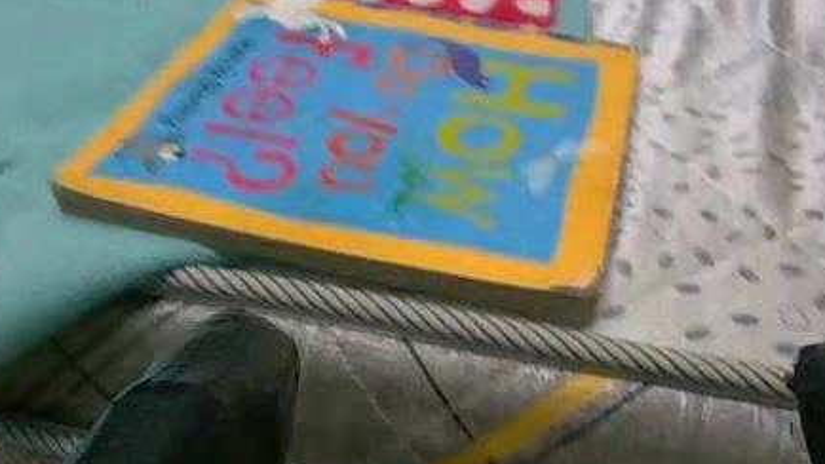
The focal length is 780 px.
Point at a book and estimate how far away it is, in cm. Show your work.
Location: (381, 145)
Edges: (136, 96), (616, 187)
Apparent span = √((616 − 136)² + (187 − 96)²) = 489 px
Real span ≈ 18.9 cm
Depth = focal length × real span / apparent span = 780 × 18.9 / 489 = 30.1 cm
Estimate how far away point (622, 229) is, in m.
0.285
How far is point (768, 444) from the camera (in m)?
0.233
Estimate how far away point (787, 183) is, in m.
0.306
